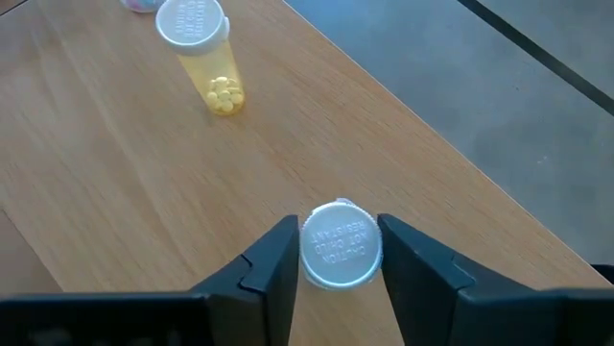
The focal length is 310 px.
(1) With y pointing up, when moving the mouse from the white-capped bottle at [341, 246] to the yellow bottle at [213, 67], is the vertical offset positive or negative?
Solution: positive
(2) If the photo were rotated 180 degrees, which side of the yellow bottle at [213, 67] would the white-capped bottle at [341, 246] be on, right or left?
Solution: left
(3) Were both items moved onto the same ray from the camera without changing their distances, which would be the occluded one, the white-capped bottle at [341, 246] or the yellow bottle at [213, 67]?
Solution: the yellow bottle
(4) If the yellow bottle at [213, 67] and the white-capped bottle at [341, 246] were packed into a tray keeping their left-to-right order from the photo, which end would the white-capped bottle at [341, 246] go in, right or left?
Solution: right
